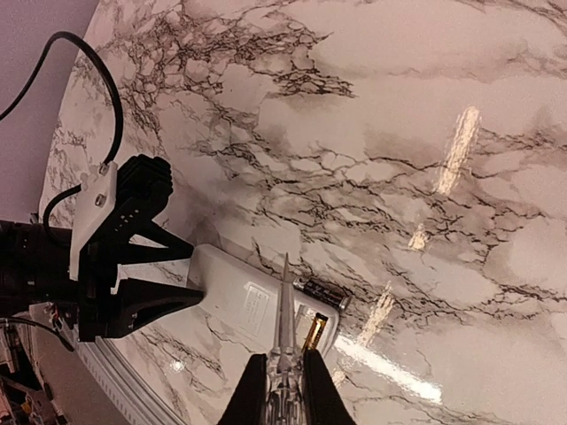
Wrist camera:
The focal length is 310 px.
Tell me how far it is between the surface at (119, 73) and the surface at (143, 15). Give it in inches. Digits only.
3.5
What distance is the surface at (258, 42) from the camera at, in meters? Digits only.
0.240
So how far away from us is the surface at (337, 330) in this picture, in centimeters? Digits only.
20.6
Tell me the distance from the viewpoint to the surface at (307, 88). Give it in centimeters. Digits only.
21.7
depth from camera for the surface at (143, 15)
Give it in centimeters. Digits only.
33.5
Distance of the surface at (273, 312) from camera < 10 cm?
no
